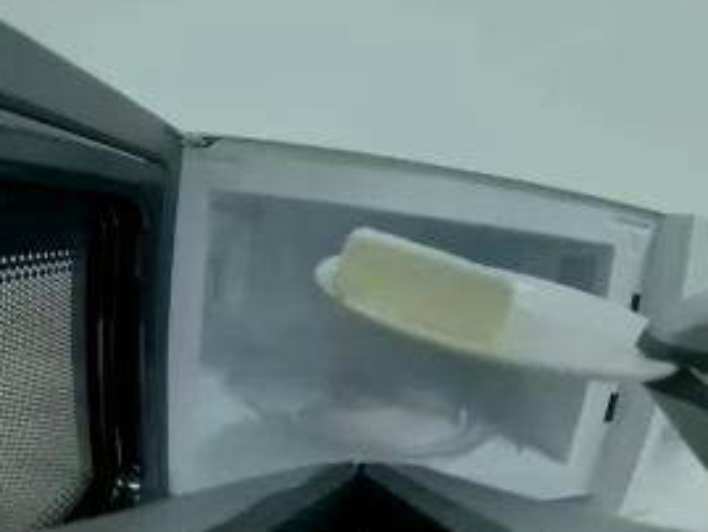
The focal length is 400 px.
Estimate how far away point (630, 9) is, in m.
0.566
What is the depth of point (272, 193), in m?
0.225
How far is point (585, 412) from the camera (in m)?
0.265
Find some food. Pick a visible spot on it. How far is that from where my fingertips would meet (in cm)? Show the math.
Where the fingertips would meet: at (379, 455), depth ≈ 11.0 cm
Food: at (430, 293), depth ≈ 11.4 cm
Forward = object depth − fingertip depth = 11.4 − 11.0 = 0.4 cm
Right of the fingertips ≈ 1.5 cm
Down from the fingertips ≈ -4.7 cm
Total distance = √(forward² + right² + down²) = √(0.4² + 1.5² + (-4.7)²) = 4.9 cm
